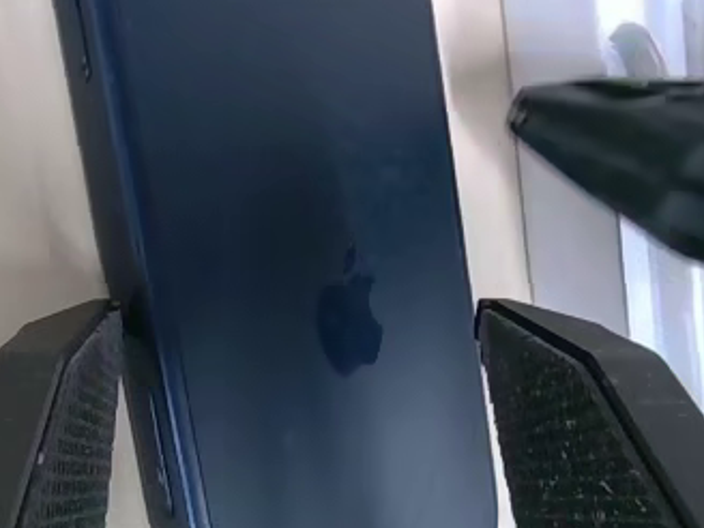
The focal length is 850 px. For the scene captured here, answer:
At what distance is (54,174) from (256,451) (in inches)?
1.70

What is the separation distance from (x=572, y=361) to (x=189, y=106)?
0.170 feet

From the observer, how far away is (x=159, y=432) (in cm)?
10.0

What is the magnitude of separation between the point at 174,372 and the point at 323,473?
0.102ft

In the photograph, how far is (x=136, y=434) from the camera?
10.2 centimetres

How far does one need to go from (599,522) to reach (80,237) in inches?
2.52

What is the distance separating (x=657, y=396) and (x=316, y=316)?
52 millimetres

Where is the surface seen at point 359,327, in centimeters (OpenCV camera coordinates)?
(0.1, 0.9, 12.7)

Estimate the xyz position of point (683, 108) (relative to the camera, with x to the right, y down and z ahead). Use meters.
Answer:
(0.056, -0.027, 0.154)

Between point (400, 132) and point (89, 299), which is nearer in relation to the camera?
point (89, 299)

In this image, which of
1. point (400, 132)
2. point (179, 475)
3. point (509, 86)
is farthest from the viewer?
point (509, 86)

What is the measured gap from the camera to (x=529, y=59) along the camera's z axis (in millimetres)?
191

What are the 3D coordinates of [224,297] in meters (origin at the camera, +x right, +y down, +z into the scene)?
(-0.016, 0.004, 0.105)

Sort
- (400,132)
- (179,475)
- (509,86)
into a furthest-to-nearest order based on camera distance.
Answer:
(509,86) > (400,132) > (179,475)

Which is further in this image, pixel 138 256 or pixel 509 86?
pixel 509 86

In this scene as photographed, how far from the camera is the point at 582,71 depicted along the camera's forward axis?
0.609 ft

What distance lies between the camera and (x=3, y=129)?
0.302 feet

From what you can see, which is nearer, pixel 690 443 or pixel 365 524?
pixel 690 443

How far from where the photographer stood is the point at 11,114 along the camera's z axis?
3.65 inches

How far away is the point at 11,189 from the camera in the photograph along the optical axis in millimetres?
93

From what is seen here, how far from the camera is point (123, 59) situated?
0.093m

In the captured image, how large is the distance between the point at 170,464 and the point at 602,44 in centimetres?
13.1

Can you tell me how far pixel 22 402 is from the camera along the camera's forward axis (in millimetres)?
70
